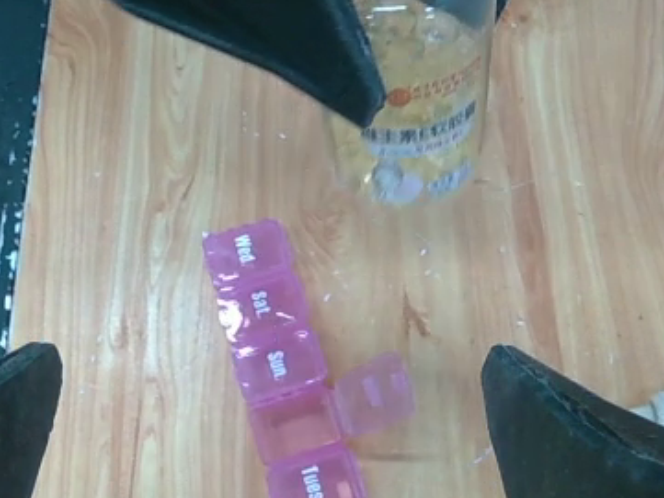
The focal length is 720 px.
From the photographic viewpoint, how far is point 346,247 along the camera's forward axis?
0.370 meters

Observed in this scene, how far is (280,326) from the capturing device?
0.330 m

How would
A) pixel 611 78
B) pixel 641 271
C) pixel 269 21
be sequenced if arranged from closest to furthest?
pixel 269 21, pixel 641 271, pixel 611 78

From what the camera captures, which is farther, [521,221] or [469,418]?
[521,221]

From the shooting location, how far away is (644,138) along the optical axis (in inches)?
15.54

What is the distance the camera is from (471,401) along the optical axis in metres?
0.341

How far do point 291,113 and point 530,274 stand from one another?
155 mm

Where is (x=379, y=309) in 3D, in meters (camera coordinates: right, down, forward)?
(0.023, 0.030, 0.357)

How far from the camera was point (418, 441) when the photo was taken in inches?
13.13

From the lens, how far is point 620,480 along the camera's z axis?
0.089 metres

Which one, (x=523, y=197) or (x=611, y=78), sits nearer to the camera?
(x=523, y=197)

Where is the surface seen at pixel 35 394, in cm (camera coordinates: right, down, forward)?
(-5.8, 2.8, 13.6)

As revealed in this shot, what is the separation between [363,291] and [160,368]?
107 millimetres

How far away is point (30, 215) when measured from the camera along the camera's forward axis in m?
0.374

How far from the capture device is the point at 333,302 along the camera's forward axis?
0.358 meters

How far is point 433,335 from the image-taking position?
35.2cm

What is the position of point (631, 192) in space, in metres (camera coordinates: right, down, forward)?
(0.157, -0.030, 0.383)

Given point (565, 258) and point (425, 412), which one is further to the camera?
point (565, 258)

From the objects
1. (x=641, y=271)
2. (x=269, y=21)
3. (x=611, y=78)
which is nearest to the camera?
(x=269, y=21)

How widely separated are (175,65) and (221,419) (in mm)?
204

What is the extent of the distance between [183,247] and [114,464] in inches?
4.42

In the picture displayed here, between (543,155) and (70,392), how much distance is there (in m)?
0.273

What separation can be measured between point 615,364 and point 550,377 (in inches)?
9.74
